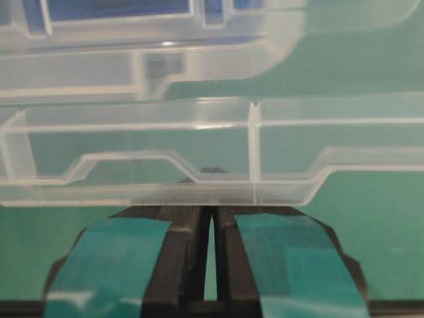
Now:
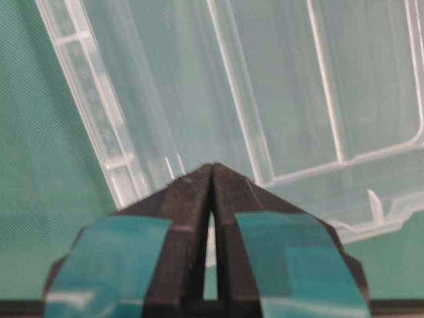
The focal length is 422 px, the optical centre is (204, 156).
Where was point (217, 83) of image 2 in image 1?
out of view
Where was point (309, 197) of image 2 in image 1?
out of view
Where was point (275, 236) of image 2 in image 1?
on the gripper
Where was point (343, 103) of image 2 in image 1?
out of view
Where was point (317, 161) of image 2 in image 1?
out of view
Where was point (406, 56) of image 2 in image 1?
out of view
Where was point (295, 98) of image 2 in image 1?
out of view
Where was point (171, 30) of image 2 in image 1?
out of view
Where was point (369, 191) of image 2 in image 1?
out of view
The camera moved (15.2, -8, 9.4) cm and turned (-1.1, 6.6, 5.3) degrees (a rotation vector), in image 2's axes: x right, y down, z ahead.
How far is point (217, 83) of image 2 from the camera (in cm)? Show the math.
Match in image 1: out of view, so can't triangulate
Depth by eye ≈ 20.7 cm
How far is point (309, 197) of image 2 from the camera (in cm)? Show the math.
Match in image 1: out of view, so can't triangulate
Depth by eye ≈ 22.8 cm
